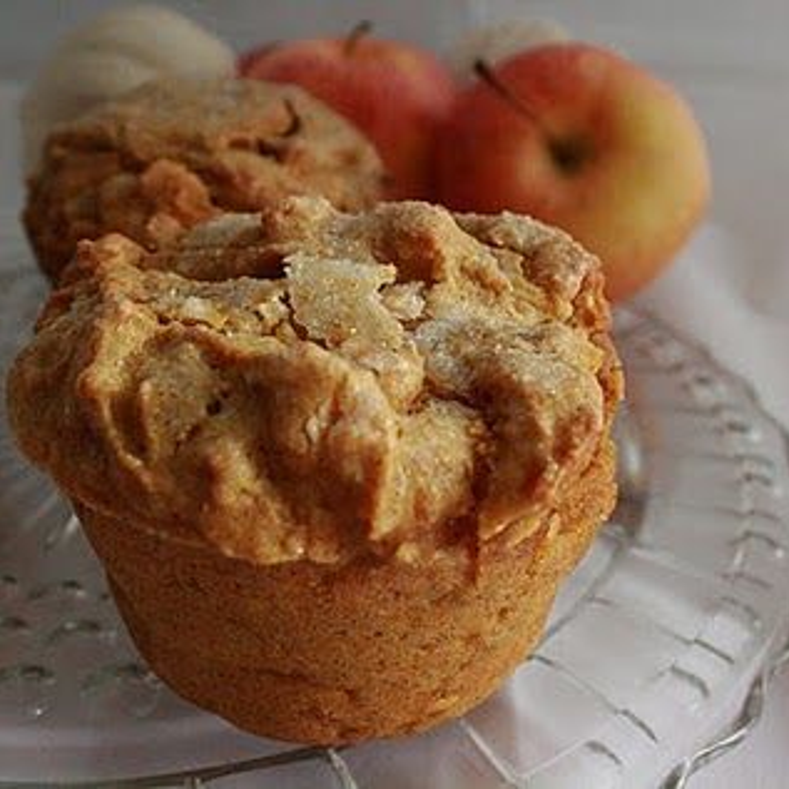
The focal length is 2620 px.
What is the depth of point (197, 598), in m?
0.393
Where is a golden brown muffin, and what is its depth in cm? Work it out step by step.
Position in the image: (332, 454)
Endpoints: (13, 429), (611, 469)
Size in pixels = sqrt((611 - 13)^2 + (469 - 429)^2) = 599 px
Physical size: about 8.9 cm
Depth = focal length * physical size / size in pixels = 2620 * 8.9 / 599 = 38.9 cm
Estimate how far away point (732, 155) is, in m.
0.622
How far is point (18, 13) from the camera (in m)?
0.638
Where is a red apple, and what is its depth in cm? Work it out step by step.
Position in the image: (581, 155)
Endpoints: (459, 100), (703, 210)
Size in pixels = sqrt((703 - 459)^2 + (210 - 100)^2) = 268 px
Physical size: about 5.5 cm
Depth = focal length * physical size / size in pixels = 2620 * 5.5 / 268 = 53.8 cm
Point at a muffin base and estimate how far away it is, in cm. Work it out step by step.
Position in the image: (342, 625)
Endpoints: (138, 640), (551, 601)
Size in pixels = sqrt((551 - 138)^2 + (640 - 601)^2) = 415 px
Physical size: about 6.3 cm
Depth = focal length * physical size / size in pixels = 2620 * 6.3 / 415 = 39.8 cm
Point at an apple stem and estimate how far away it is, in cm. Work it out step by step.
Position in the image: (506, 93)
Endpoints: (476, 63), (546, 133)
Size in pixels = sqrt((546 - 476)^2 + (133 - 63)^2) = 99 px
Physical size: about 2.0 cm
Depth = focal length * physical size / size in pixels = 2620 * 2.0 / 99 = 52.9 cm
